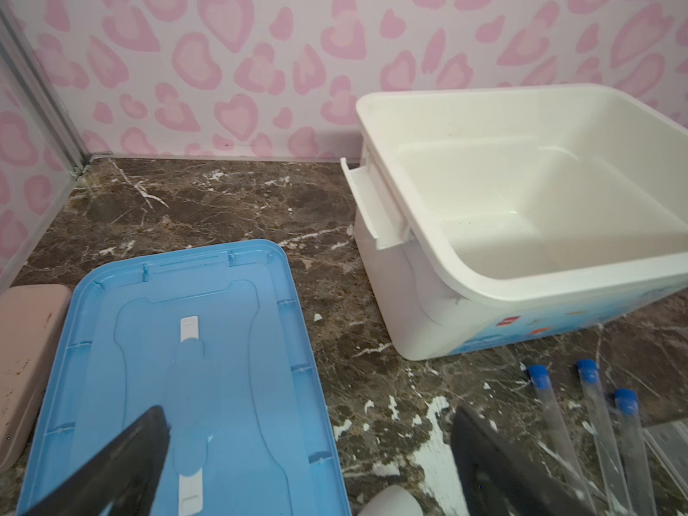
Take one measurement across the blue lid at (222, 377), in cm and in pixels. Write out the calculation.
Actual span: about 25.7 cm
Edges: (50, 377), (317, 377)
Apparent span = 317 - 50 = 267 px
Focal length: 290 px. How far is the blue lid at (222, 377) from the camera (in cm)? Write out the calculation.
Distance = focal length * actual span / apparent span = 290 * 25.7 / 267 = 27.9 cm
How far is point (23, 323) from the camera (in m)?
0.29
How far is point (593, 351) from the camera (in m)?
0.33
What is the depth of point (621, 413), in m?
0.29
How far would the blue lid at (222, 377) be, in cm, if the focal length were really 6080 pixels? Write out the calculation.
Distance = focal length * actual span / apparent span = 6080 * 25.7 / 267 = 585.2 cm
